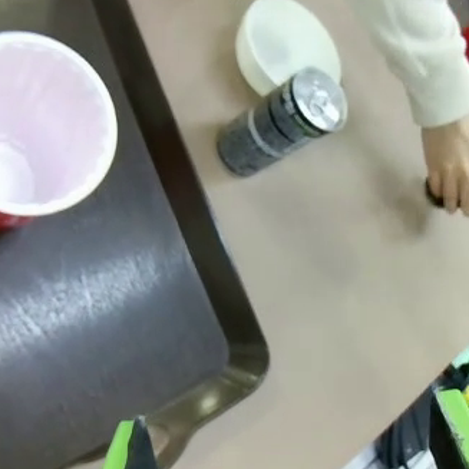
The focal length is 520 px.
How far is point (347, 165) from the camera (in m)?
0.547
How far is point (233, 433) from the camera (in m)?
0.387
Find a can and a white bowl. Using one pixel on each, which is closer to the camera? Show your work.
Can: pixel (301, 111), depth ≈ 36.1 cm
White bowl: pixel (283, 39), depth ≈ 46.5 cm
Compare the depths: 36.1 < 46.5
Closer: can
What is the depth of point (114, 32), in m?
0.398
